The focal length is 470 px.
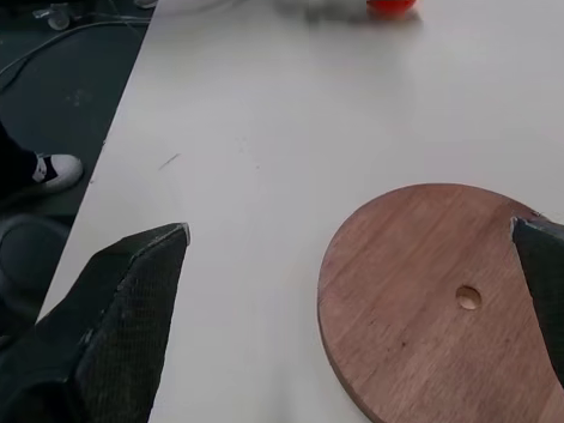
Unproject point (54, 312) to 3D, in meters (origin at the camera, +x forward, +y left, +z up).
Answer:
(0.066, 0.031, -0.014)

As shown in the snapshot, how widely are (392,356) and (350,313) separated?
26 millimetres

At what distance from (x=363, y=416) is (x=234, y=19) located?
311mm

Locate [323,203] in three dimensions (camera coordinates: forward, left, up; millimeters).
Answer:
(267, -24, 5)

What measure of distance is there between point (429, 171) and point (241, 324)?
14.2cm

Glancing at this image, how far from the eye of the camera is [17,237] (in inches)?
15.35

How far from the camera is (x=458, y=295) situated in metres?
0.222

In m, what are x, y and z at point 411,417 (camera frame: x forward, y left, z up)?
(0.192, -0.052, -0.083)

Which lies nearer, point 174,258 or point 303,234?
point 174,258

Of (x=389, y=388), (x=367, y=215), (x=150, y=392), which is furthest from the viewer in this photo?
(x=367, y=215)

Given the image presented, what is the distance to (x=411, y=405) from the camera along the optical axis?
0.637ft

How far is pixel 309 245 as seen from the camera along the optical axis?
0.251 metres

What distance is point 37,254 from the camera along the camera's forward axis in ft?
1.281

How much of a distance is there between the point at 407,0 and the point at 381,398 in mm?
296

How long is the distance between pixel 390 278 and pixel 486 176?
0.331ft

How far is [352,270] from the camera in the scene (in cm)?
23.1

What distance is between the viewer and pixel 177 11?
39.0cm

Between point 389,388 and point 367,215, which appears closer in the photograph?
point 389,388

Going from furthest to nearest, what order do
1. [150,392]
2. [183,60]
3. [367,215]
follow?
[183,60] > [367,215] > [150,392]

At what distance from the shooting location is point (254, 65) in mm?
345

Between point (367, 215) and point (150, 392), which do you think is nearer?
point (150, 392)

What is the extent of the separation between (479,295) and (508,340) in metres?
0.024

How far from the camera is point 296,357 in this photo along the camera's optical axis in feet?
0.711
